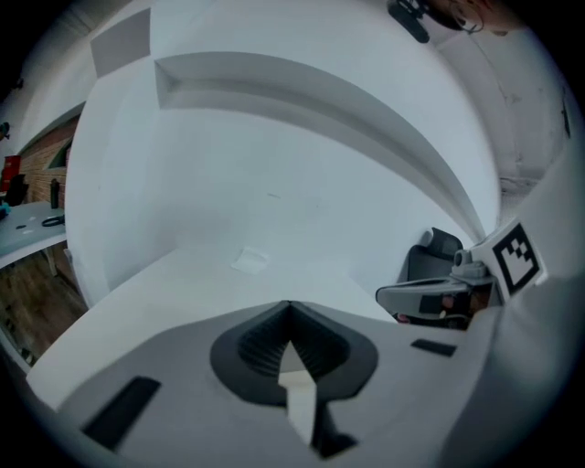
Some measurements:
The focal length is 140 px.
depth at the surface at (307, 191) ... 52 centimeters
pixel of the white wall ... (302, 182)
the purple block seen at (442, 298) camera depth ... not visible
